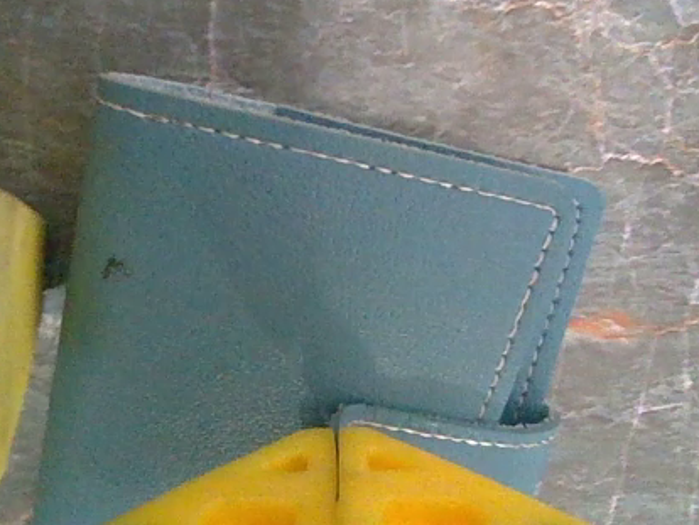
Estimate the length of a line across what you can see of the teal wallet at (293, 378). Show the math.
True size: about 7.7 cm
Edge pixels: (61, 343), (556, 419)
Size in pixels = sqrt((556 - 61)^2 + (419 - 343)^2) = 501 px
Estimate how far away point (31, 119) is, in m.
0.098
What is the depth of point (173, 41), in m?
0.099
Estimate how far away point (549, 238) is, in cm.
9.5
